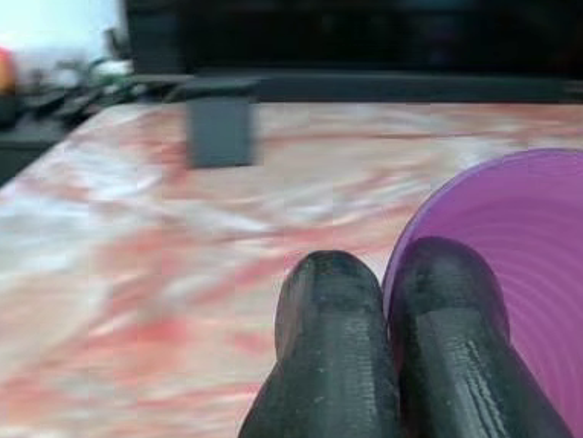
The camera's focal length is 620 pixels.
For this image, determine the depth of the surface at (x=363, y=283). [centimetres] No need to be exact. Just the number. 9
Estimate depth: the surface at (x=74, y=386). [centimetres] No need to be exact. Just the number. 32
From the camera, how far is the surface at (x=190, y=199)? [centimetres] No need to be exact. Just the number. 53
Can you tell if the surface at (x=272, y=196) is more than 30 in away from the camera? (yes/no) no
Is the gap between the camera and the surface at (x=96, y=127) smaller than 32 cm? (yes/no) no
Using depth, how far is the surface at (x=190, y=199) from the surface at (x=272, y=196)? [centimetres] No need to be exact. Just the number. 7
